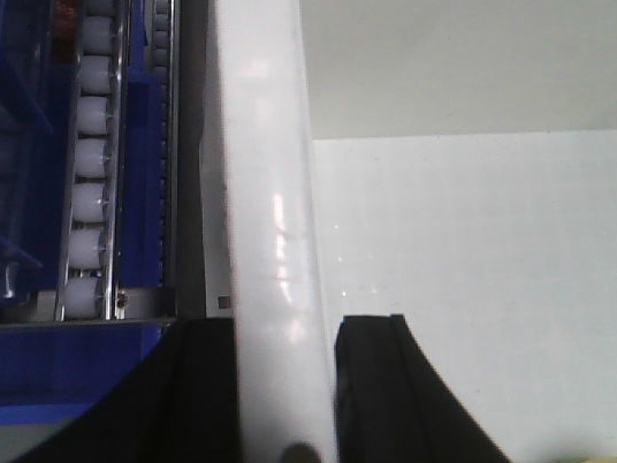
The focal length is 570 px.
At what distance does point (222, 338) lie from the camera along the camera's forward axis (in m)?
0.10

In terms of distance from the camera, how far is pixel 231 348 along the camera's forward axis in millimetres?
100

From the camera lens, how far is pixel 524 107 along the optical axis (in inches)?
13.11

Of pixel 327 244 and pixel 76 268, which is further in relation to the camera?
pixel 76 268

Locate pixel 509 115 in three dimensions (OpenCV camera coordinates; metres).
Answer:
(0.119, -0.069, 0.340)

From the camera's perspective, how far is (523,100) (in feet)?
1.07

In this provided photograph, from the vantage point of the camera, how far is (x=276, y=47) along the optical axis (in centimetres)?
9.6

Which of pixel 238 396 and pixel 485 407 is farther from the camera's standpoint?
pixel 485 407

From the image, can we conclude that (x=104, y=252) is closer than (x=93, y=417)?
No

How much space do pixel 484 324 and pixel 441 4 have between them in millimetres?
184

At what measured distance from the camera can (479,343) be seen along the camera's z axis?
0.33 meters

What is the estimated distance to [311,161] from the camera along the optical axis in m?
0.09

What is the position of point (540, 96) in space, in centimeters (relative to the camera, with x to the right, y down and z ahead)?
(12.9, -7.6, 32.2)

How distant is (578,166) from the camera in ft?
1.21

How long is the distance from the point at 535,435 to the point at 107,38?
1.384 feet

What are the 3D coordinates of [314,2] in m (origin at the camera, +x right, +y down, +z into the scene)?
(0.002, -0.090, 0.221)

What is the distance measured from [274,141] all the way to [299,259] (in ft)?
0.07

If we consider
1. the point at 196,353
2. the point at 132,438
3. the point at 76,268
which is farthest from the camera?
the point at 76,268

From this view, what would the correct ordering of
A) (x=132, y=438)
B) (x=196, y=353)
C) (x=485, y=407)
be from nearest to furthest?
(x=132, y=438) → (x=196, y=353) → (x=485, y=407)

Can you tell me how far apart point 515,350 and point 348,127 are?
16.0cm

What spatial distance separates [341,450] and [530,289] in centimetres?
28.4

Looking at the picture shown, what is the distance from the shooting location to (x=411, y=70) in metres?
0.28
